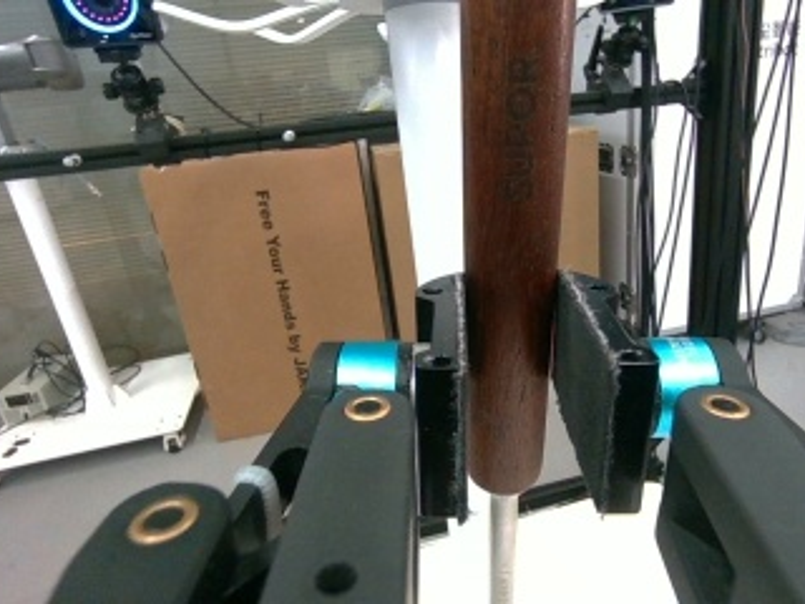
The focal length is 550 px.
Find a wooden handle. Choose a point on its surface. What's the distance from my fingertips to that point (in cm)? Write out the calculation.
Where the fingertips would meet: pixel (499, 342), depth ≈ 11.2 cm
Wooden handle: pixel (516, 31), depth ≈ 8.8 cm
Ahead = object depth − fingertip depth = 8.8 − 11.2 = -2.4 cm
Right of the fingertips ≈ 0.1 cm
Down from the fingertips ≈ -5.2 cm
Straight-line distance = √(ahead² + right² + down²) = √((-2.4)² + 0.1² + (-5.2)²) = 5.7 cm
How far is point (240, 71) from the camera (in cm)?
229.9
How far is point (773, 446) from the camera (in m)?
0.063
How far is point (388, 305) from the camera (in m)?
1.938
